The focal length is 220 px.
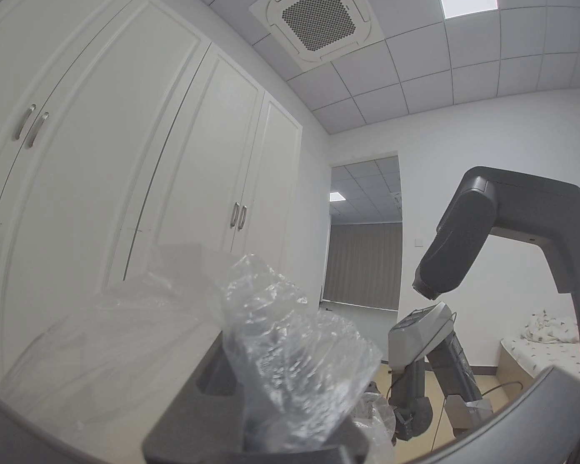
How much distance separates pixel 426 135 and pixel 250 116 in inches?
93.18

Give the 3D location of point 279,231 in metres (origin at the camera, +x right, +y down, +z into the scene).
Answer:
(-0.053, -0.003, 1.146)

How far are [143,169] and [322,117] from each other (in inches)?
110.31

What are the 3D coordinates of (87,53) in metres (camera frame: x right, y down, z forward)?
(-0.607, -0.538, 0.333)

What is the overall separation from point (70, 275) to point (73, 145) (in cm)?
36.3

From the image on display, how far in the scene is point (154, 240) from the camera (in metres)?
0.60

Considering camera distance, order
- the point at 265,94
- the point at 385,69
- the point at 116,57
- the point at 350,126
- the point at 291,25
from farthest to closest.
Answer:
the point at 350,126 → the point at 385,69 → the point at 291,25 → the point at 265,94 → the point at 116,57

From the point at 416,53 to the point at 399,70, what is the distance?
26.7 cm

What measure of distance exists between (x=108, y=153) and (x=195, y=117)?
0.37 m

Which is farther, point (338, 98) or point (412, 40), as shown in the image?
point (338, 98)

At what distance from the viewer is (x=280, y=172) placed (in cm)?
115.1

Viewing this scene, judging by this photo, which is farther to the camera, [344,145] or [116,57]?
[344,145]

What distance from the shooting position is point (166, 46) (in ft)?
1.83

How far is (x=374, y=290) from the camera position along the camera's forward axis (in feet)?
20.40

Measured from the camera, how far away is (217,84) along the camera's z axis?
0.78 m

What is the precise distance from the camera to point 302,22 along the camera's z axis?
4.589ft

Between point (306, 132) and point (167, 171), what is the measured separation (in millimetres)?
2284

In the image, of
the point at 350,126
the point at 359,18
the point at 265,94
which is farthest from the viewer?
the point at 350,126

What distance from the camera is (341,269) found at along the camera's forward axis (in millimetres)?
6625

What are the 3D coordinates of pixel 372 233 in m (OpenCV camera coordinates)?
(2.546, 0.092, 6.594)

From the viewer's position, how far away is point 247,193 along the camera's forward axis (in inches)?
37.37

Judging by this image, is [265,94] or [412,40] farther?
[412,40]

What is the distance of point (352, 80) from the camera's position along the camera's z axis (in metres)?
2.07
